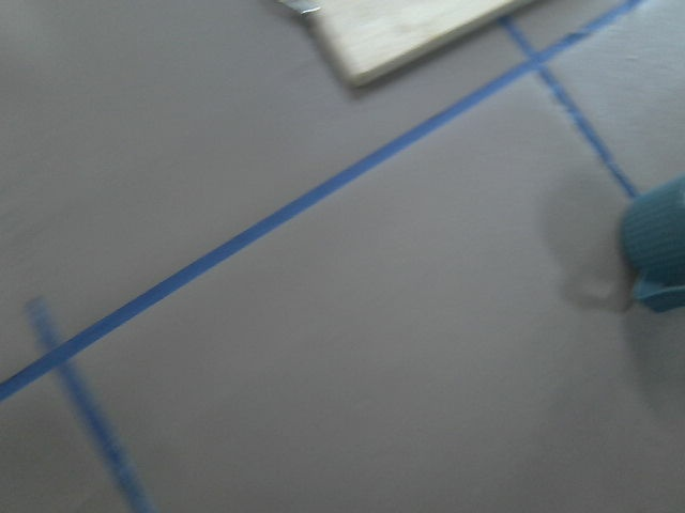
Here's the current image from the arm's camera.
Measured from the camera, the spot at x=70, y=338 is 30.9 cm away.
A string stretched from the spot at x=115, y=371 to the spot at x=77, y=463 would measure 5.6 cm.
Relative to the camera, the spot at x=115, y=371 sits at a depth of 30.8 cm.
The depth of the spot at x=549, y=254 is 36.8 cm.
